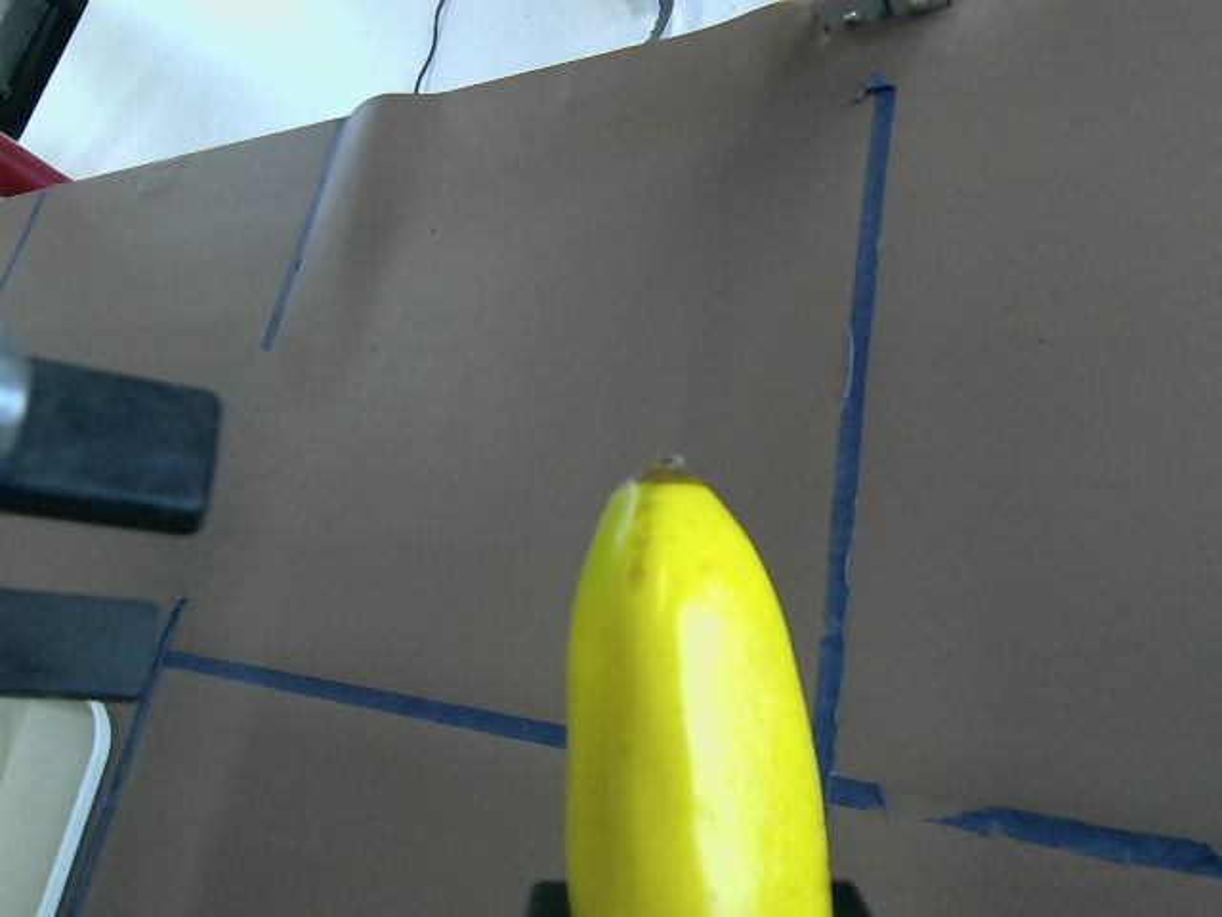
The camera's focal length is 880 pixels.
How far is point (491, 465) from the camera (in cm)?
46.7
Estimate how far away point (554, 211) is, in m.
0.52
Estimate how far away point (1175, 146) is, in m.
0.36
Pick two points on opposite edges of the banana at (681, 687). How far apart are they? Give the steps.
Actual span ≈ 3.5 cm
Endpoints: (568, 687), (800, 687)
Apparent span = 800 − 568 = 232 px
